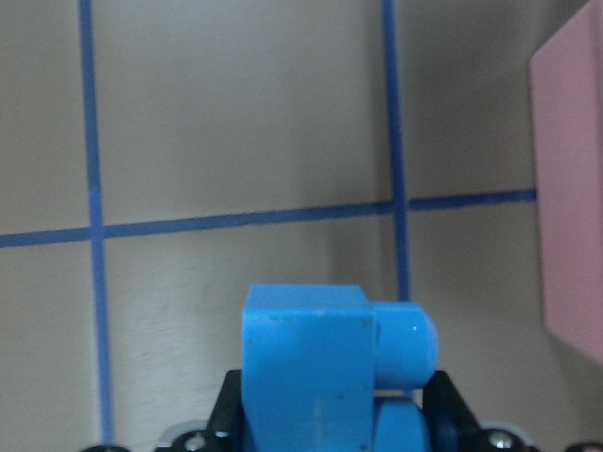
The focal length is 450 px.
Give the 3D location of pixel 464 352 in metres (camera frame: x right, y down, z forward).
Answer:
(0.131, 0.102, 0.366)

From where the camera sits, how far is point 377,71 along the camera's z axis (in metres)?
0.366

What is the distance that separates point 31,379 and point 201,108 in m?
0.252

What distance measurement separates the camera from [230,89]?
0.363 m

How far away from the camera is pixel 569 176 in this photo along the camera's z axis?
31.7 centimetres

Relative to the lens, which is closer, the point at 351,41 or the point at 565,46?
the point at 565,46

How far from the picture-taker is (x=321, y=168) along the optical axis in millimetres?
364

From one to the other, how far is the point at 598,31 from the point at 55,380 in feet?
1.489

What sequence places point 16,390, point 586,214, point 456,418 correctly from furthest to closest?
point 16,390
point 586,214
point 456,418

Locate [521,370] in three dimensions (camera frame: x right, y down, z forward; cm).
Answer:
(17.8, 11.7, 36.7)

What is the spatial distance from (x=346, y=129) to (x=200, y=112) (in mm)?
117

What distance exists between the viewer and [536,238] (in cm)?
36.7

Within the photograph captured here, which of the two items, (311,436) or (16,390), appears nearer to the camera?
(311,436)

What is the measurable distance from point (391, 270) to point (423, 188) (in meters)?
0.070

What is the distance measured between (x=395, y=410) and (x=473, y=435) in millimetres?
23

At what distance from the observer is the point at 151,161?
14.22 inches

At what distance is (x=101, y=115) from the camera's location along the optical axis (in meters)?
0.360

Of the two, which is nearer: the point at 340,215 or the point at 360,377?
the point at 360,377

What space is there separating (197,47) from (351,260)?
0.209 metres

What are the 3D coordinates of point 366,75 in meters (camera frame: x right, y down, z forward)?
(0.052, -0.121, 0.365)

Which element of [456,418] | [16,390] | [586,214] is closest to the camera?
[456,418]

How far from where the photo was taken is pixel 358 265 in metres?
0.364

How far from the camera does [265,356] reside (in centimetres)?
12.4
